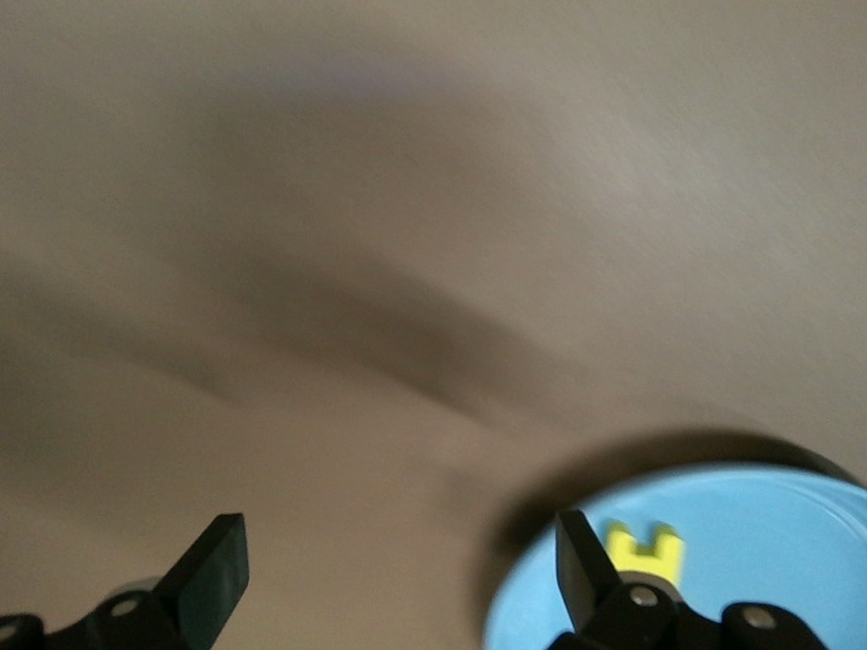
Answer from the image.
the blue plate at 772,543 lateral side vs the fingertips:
Right.
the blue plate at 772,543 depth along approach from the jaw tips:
0.055 meters.
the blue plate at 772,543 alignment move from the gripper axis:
Right 0.157 meters and down 0.041 meters.
